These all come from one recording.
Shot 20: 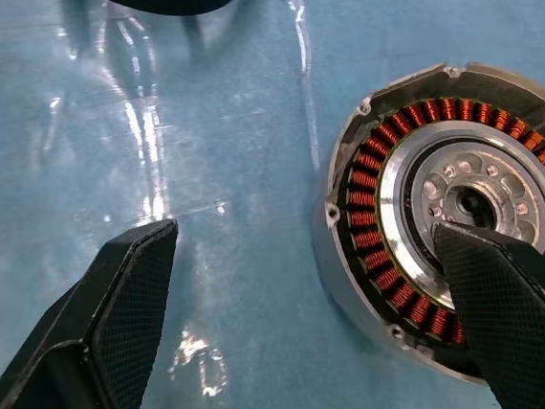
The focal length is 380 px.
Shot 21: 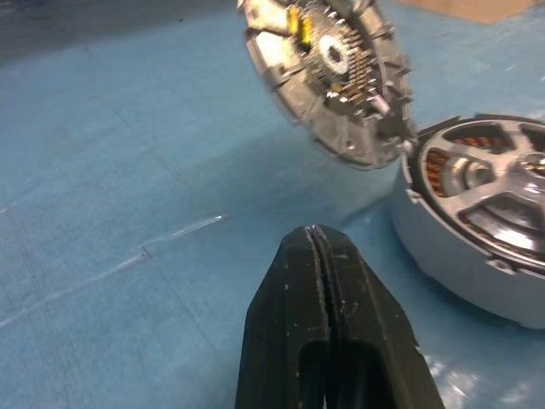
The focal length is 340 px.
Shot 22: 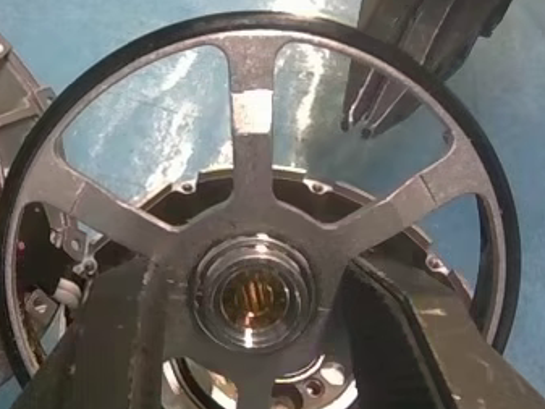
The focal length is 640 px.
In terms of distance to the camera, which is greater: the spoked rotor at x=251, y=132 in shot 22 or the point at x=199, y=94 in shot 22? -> The point at x=199, y=94 in shot 22
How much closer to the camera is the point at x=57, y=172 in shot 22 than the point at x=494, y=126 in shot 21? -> 4.9 centimetres
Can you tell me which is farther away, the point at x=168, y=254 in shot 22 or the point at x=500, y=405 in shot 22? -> The point at x=168, y=254 in shot 22
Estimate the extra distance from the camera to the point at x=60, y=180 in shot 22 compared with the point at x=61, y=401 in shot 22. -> About 3.0 centimetres
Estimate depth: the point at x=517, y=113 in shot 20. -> About 12.9 centimetres
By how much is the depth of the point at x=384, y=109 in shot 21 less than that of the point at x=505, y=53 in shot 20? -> 3.8 centimetres
